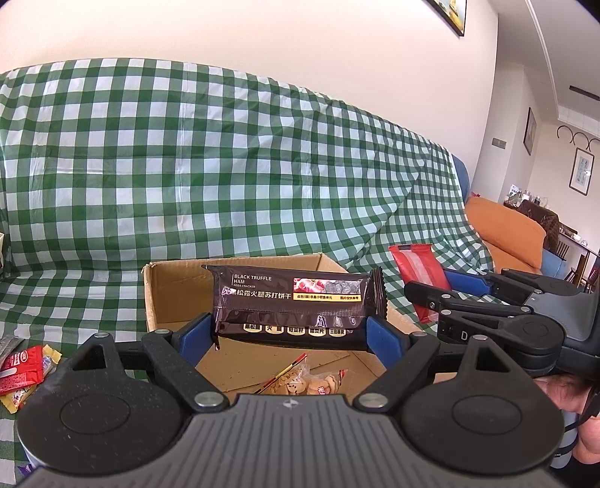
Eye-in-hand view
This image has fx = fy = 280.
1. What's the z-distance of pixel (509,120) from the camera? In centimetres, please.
205.9
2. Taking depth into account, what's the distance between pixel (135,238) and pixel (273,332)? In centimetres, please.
43.7
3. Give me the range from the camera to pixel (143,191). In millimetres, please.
472
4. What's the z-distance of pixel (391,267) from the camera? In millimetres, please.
790
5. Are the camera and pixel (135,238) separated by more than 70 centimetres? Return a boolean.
false
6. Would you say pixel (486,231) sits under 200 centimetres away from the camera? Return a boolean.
true
